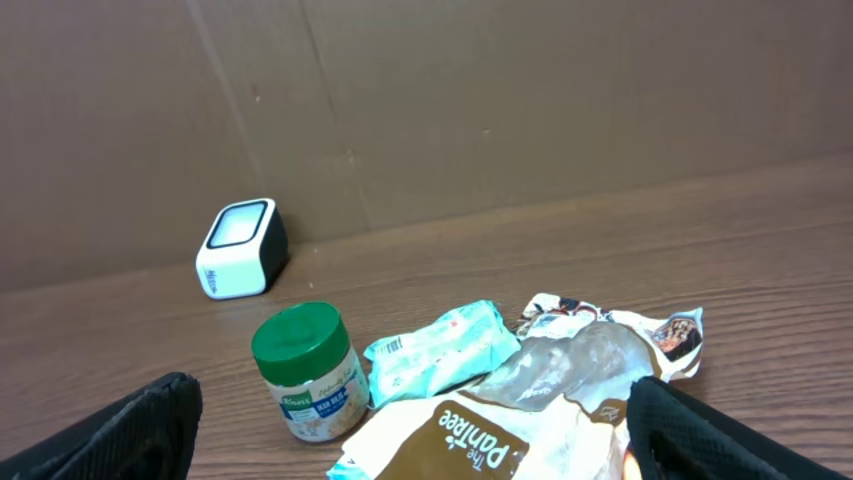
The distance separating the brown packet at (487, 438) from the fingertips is 0.161 meters.
